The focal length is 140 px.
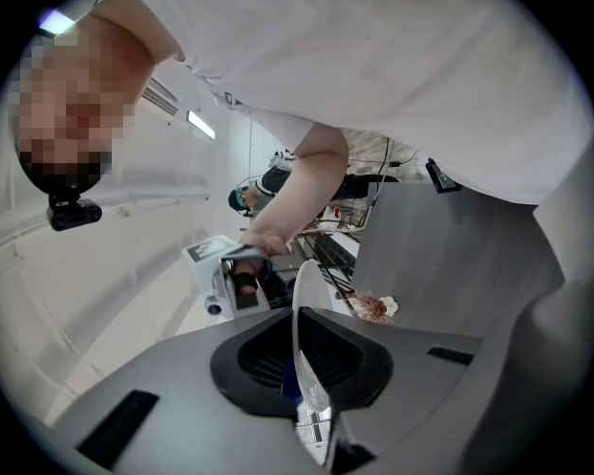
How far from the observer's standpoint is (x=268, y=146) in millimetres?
4466

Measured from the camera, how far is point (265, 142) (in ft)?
14.54

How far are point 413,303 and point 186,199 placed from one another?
13.596ft

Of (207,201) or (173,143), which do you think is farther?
(207,201)

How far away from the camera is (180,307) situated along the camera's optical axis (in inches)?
114.05

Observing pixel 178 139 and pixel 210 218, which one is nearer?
pixel 178 139

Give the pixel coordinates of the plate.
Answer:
(314,289)

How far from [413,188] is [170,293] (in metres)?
4.35

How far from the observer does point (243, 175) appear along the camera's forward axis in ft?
14.69

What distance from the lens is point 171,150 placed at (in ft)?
7.52

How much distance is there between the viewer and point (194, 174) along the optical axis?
333.3 cm

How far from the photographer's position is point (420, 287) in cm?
51.9

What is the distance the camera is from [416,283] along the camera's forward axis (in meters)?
0.54

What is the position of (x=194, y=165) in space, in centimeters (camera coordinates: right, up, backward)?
(-283.3, 201.3, -326.7)

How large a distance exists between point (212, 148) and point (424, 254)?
573.3 centimetres

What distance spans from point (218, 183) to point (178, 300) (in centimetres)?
370.3

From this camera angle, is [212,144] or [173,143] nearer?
[173,143]

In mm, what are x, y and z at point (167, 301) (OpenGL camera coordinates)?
(-2940, -1463, -2453)
